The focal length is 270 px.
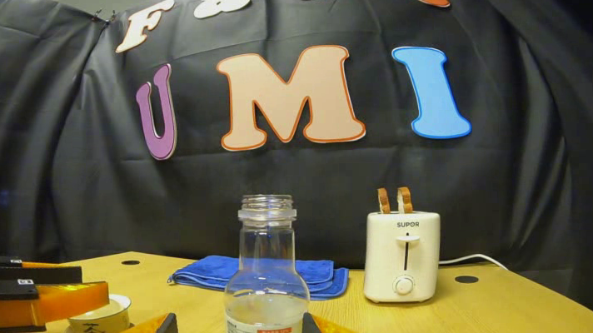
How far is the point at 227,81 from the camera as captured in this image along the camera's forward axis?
2.469 feet

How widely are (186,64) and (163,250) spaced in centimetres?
71.8

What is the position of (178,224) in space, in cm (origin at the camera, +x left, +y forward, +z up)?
(35.6, 73.6, -19.5)

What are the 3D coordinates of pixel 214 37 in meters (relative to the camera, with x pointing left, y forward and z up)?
(0.251, 0.791, 0.516)

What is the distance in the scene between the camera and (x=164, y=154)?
770 mm

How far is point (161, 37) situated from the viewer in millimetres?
849

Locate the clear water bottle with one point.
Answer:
[266, 313]

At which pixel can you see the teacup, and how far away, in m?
[97, 326], 0.166 m

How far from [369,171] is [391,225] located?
26.5 cm

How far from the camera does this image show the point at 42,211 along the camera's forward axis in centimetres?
68.8

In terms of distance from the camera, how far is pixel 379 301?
1.233 ft

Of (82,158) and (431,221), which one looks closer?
(431,221)

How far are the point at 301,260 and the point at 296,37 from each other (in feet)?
2.361

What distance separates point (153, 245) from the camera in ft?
2.456

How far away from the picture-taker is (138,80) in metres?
0.838

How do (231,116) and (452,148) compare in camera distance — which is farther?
(231,116)

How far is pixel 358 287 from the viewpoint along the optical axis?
1.551 ft

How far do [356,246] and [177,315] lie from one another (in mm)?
452

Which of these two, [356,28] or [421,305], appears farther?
[356,28]
